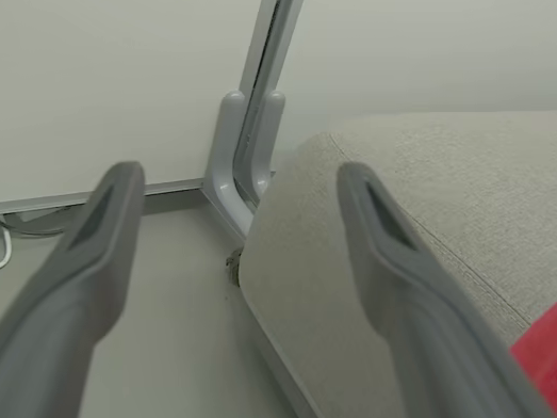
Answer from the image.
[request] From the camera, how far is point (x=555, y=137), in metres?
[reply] approximately 0.599 m
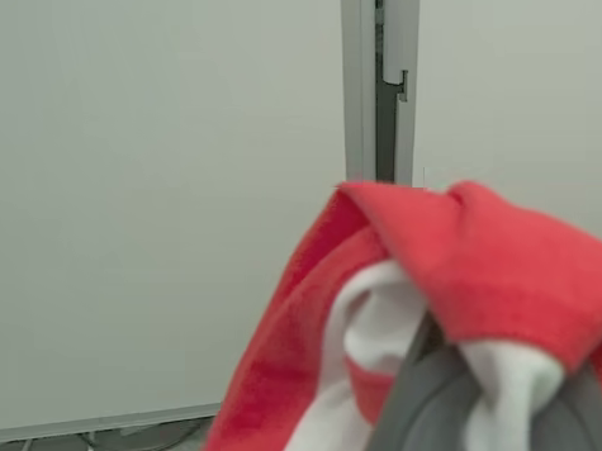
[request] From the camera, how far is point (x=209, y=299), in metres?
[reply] approximately 0.765 m
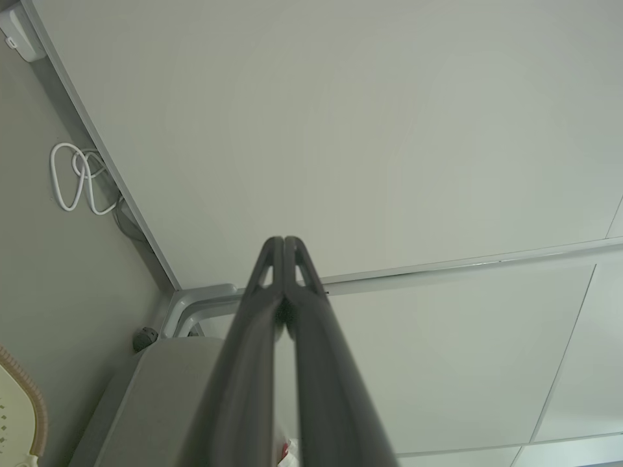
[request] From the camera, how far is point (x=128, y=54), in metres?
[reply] approximately 0.566 m
